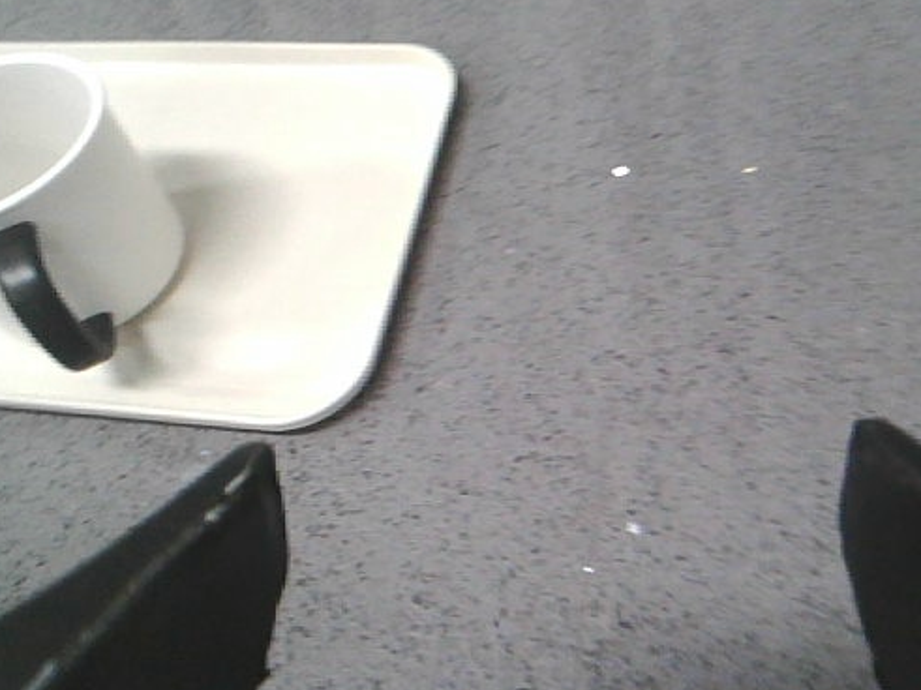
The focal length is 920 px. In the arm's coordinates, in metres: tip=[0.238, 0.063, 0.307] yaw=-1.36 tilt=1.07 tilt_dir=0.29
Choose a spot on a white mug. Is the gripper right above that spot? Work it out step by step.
White mug: at (70, 227)
Where the gripper would land: below the picture
Error right in the picture: about -0.200 m
Error up in the picture: about 0.177 m
Picture right, in the arm's axes = (cos(yaw), sin(yaw)) = (cos(-1.36), sin(-1.36)) = (0.209, -0.978)
Picture up, in the arm's axes = (-sin(yaw), cos(yaw)) = (0.978, 0.209)
Move = error right * picture right + error up * picture up = -0.200 * (0.209, -0.978) + 0.177 * (0.978, 0.209) = (0.131, 0.233) m
New position = tip + move = (0.238, 0.063) + (0.131, 0.233) = (0.369, 0.296) m
Length of the move = sqrt(0.131^2 + 0.233^2) = 0.267 m
Lined up (within 0.02 m)? 0.267 >= 0.02, so no
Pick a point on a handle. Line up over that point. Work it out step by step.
Handle: at (79, 344)
Where the gripper would land: below the picture
Error right in the picture: about -0.198 m
Error up in the picture: about 0.141 m
Picture right, in the arm's axes = (cos(yaw), sin(yaw)) = (cos(-1.36), sin(-1.36)) = (0.209, -0.978)
Picture up, in the arm's axes = (-sin(yaw), cos(yaw)) = (0.978, 0.209)
Move = error right * picture right + error up * picture up = -0.198 * (0.209, -0.978) + 0.141 * (0.978, 0.209) = (0.097, 0.223) m
New position = tip + move = (0.238, 0.063) + (0.097, 0.223) = (0.335, 0.286) m
Length of the move = sqrt(0.097^2 + 0.223^2) = 0.243 m
Lined up before the move (within 0.02 m)? 0.243 >= 0.02, so no
